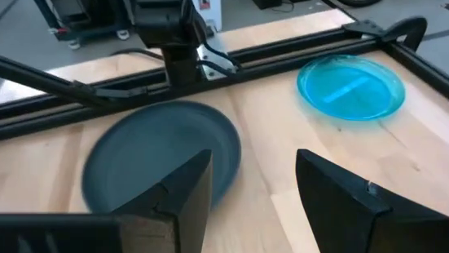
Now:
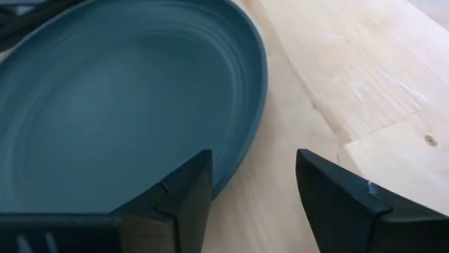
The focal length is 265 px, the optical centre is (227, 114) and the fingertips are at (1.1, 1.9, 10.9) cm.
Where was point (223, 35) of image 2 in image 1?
[222, 133]
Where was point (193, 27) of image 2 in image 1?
[209, 128]
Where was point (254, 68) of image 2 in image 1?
[235, 155]
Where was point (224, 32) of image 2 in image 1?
[224, 134]
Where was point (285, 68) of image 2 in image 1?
[251, 156]
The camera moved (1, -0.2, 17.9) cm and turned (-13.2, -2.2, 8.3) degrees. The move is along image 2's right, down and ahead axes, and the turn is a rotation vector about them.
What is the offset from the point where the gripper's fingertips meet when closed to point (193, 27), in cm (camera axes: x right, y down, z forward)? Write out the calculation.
Match in image 1: (209, 128)
Lens distortion: small
Without the rotation = (209, 128) rotated by (13.2, 2.2, -8.3) degrees = (217, 68)
Parallax in y = 68 - 27 = 41 px
Pixels from centre = 68 - 114 = -46 px
Depth = (focal length * move down - pixels from centre * move ahead) / parallax = (265 * (-0.2) - (-46) * 17.9) / 41 = (-53 - (-823.4)) / 41 = 770.4 / 41 = 18.8 cm
Right of the camera = (x - centre x) * depth / focal length = (193 - 227) * 18.8 / 265 = -2.4 cm
Down from the camera = (y - centre y) * depth / focal length = (27 - 114) * 18.8 / 265 = -6.2 cm
From the fingertips = (right, down, depth) - fingertips = (-2.4, -6.2, 18.8) - (1.1, 1.9, 10.9) = (-3.5, -8.1, 7.9) cm
Is that point where the fingertips would close? no
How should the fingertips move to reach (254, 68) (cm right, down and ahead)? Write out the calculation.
Match in image 1: (235, 155)
Lens distortion: small
Without the rotation = (235, 155) rotated by (13.2, 2.2, -8.3) degrees = (246, 91)
Parallax in y = 91 - 68 = 23 px
Pixels from centre = 91 - 114 = -23 px
Depth = (focal length * move down - pixels from centre * move ahead) / parallax = (265 * (-0.2) - (-23) * 17.9) / 23 = (-53 - (-411.7)) / 23 = 358.7 / 23 = 15.6 cm
Right of the camera = (x - centre x) * depth / focal length = (254 - 227) * 15.6 / 265 = 1.6 cm
Down from the camera = (y - centre y) * depth / focal length = (68 - 114) * 15.6 / 265 = -2.7 cm
From the fingertips = (right, down, depth) - fingertips = (1.6, -2.7, 15.6) - (1.1, 1.9, 10.9) = (0.5, -4.6, 4.7) cm
Is that point where the fingertips would close? no
